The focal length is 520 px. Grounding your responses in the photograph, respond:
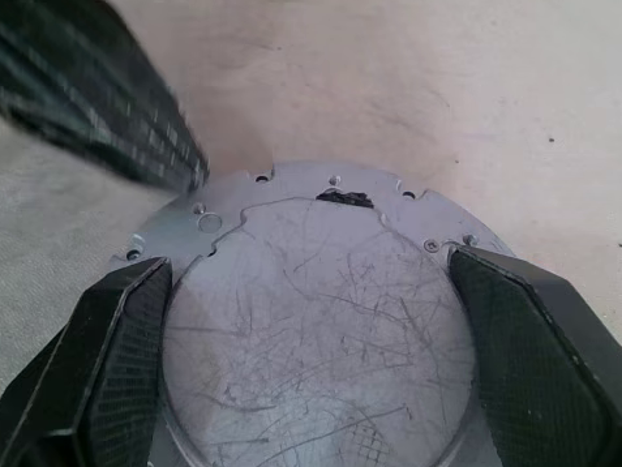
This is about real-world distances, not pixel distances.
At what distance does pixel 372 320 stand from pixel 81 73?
0.072 metres

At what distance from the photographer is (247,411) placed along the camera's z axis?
3.43 inches

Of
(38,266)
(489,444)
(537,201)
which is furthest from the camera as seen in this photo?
(537,201)

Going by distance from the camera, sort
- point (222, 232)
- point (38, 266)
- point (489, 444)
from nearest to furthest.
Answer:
point (489, 444) < point (222, 232) < point (38, 266)

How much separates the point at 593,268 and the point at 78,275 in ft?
0.457

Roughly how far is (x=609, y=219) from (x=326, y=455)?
0.118 m

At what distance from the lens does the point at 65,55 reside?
95 mm

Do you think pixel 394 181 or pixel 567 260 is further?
pixel 567 260

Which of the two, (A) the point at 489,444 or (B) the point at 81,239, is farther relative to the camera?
(B) the point at 81,239

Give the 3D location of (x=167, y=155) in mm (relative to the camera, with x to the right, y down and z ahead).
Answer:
(-29, -16, 103)

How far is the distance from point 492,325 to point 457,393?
1.3cm

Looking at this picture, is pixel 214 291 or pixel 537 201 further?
pixel 537 201

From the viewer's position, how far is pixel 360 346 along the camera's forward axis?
9.4 centimetres

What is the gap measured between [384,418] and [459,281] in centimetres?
3.1

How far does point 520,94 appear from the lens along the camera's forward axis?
7.34 inches

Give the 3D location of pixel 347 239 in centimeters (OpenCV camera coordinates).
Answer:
(0.7, 0.1, 10.7)

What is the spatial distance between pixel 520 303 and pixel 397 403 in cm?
2.6

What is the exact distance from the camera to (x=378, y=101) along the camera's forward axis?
18.0 centimetres

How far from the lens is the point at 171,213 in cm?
11.3

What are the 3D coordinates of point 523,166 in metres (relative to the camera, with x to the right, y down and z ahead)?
(0.066, -0.021, 0.167)

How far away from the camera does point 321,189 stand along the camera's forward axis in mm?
115

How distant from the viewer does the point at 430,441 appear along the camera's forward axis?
8.5 centimetres

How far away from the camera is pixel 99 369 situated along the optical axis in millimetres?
63
